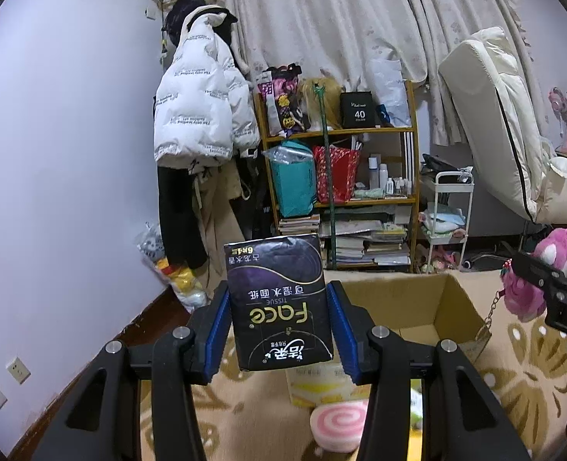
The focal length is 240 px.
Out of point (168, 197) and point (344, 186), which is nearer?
point (168, 197)

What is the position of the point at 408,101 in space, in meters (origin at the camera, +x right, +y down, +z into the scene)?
(0.554, -0.563, 0.825)

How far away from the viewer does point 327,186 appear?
39.96 inches

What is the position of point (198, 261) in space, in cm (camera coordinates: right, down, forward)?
(-38.6, 14.1, 103.0)

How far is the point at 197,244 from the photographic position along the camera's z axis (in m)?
1.011

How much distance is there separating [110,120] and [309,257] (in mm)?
1170

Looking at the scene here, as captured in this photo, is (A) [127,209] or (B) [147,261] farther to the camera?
(B) [147,261]

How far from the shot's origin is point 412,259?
107.3 cm

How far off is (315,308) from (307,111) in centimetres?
106.6

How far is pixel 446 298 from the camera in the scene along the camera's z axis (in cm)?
30.1

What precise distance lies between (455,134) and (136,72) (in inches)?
65.63

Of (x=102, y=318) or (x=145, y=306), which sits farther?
(x=145, y=306)

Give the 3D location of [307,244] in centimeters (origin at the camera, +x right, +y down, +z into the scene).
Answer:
(1.1, 0.7, 11.1)

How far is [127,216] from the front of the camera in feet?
3.060

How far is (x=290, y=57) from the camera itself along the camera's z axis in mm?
986

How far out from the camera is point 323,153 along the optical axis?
97.4 cm

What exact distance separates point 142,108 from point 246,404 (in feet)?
4.251

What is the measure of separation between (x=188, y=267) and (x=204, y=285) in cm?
13.3

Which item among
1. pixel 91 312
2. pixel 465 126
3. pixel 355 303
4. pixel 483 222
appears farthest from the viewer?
pixel 483 222

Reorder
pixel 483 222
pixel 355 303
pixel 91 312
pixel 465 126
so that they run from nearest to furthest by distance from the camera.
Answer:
pixel 355 303 → pixel 91 312 → pixel 465 126 → pixel 483 222

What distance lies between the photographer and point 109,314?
814 mm

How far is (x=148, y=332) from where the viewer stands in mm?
999

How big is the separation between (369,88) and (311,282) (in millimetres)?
1110
